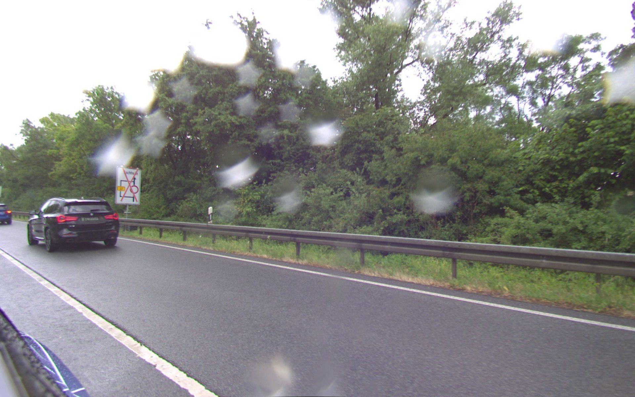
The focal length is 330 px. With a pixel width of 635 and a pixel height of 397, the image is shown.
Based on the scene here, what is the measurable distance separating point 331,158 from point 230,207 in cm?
452

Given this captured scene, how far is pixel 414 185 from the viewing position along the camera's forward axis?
919 centimetres

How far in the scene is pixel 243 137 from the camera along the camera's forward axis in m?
15.9

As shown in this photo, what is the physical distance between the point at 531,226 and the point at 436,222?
1982 mm

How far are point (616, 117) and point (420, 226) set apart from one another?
15.1 ft

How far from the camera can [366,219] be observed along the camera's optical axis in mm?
9964

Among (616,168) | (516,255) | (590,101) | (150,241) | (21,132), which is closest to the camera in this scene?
(516,255)

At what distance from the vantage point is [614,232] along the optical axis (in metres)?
5.93

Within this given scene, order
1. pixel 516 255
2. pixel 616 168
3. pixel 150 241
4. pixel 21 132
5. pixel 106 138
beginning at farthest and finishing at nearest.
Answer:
pixel 21 132
pixel 106 138
pixel 150 241
pixel 616 168
pixel 516 255

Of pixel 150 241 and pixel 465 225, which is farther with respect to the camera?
pixel 150 241

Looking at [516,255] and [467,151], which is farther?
[467,151]

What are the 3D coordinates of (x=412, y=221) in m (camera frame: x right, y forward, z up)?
(2.77, 9.15, -0.64)

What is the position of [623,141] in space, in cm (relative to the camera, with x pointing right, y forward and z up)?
(649, 688, 114)

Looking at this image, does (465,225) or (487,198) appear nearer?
(487,198)

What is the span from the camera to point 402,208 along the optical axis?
8.97 metres

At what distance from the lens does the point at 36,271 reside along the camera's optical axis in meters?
7.21

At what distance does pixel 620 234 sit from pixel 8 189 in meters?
78.3

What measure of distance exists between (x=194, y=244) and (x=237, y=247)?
6.25ft

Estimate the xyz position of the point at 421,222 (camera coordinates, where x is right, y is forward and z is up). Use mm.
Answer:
(2911, 8814, -644)

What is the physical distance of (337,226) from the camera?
9382 mm

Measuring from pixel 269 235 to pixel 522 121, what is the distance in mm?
18221

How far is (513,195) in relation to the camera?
7.70 m

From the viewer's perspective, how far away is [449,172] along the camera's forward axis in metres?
8.59
